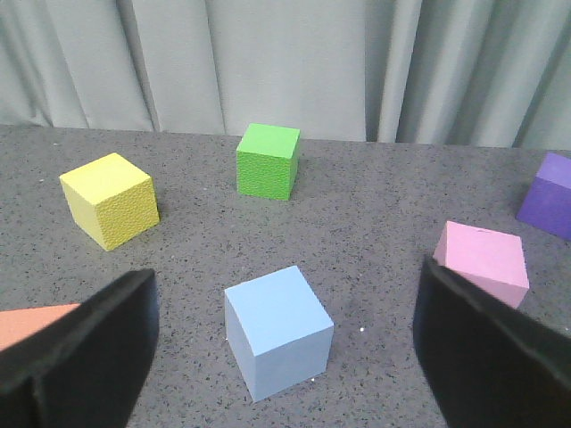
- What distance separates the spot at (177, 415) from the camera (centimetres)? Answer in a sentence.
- The depth of the spot at (177, 415) is 30.9 centimetres.
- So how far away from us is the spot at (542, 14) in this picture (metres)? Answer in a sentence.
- In this image, the depth of the spot at (542, 14) is roughly 0.510 metres.
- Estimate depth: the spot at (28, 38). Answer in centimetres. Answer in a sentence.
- The range from the camera to the spot at (28, 38) is 54.0 centimetres.
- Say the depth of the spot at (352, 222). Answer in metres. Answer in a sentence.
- The spot at (352, 222) sits 0.474 metres from the camera.
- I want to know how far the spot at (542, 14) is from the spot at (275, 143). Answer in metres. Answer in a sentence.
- The real-world distance between the spot at (542, 14) and the spot at (275, 143) is approximately 0.344 metres.
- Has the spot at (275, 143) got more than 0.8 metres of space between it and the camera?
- no
